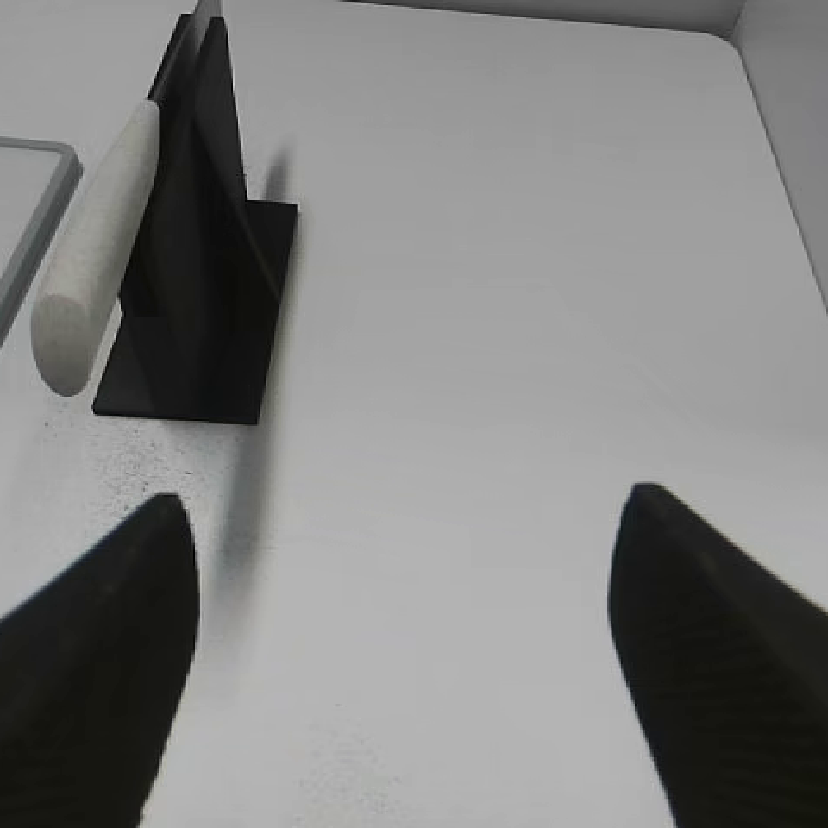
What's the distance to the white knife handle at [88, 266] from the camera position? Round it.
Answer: Roughly 26 cm
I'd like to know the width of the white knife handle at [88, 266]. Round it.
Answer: Roughly 2 cm
